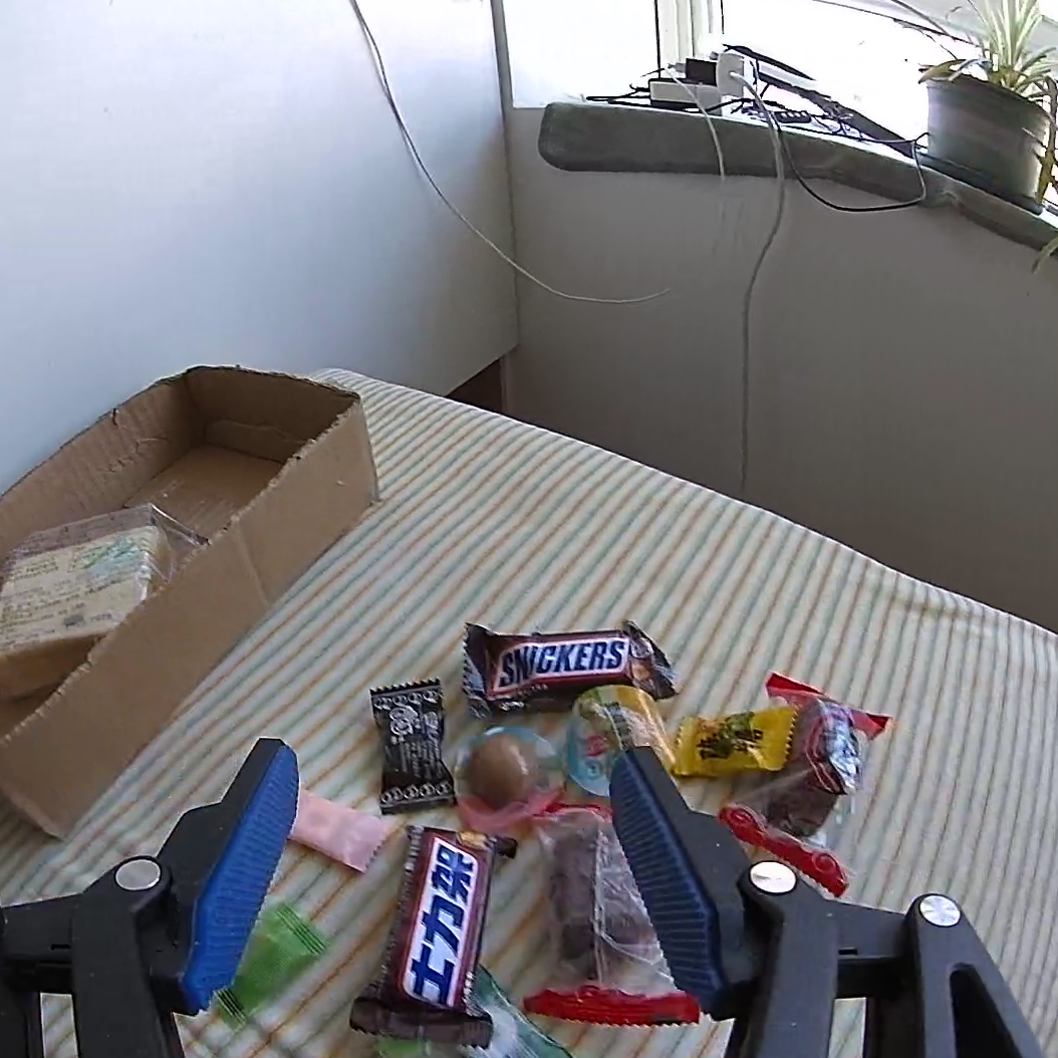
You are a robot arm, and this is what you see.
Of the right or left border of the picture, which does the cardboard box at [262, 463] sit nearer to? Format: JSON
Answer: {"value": "left"}
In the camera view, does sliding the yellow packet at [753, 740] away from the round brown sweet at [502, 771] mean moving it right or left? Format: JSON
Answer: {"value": "right"}
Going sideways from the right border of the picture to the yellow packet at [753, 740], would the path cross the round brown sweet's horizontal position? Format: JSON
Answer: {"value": "no"}
